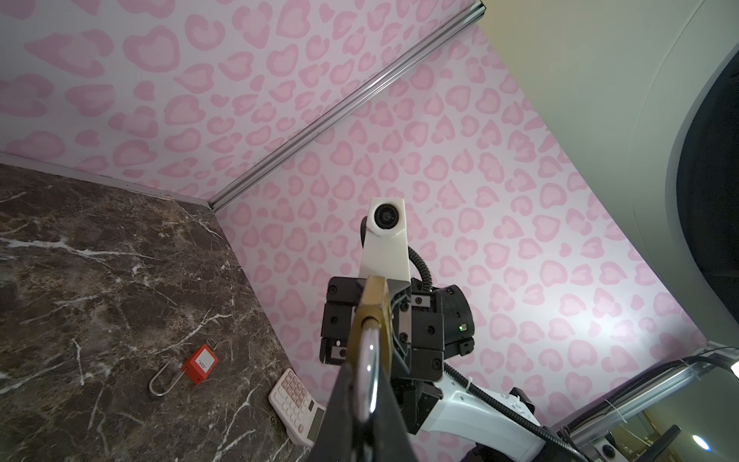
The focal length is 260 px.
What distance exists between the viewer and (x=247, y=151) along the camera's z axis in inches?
27.71

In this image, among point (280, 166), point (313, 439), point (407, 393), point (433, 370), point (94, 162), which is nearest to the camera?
point (433, 370)

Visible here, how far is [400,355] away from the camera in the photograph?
18.0cm

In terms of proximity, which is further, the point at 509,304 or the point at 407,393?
the point at 509,304

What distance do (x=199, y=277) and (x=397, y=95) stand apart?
0.69 meters

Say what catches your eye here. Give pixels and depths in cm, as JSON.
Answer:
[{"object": "steel shackle", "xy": [370, 360], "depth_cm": 7.9}]

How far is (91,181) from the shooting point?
461 mm

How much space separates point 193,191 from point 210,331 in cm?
38.6

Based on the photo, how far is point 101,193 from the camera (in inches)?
18.16

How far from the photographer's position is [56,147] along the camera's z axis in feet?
1.36

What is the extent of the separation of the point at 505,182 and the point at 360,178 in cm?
41.6

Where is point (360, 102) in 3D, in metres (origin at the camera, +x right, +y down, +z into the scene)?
(0.004, -0.355, 0.769)

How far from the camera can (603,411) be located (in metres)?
0.64

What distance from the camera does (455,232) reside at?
0.74 meters

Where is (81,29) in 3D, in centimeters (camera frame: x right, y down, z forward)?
(-34.5, -23.4, 32.0)

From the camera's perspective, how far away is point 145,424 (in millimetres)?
339

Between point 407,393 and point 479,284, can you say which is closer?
point 407,393

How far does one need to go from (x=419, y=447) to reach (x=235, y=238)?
78.2 cm
